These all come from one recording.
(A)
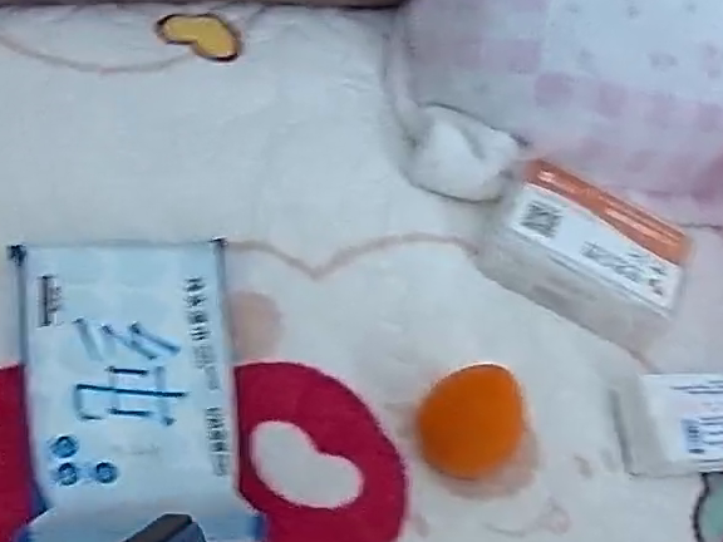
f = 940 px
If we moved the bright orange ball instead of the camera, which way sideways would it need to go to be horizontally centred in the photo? left
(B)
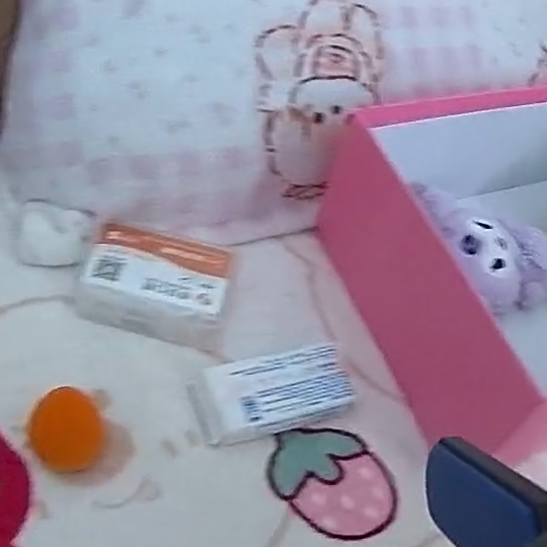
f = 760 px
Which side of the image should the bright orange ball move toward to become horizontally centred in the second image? right
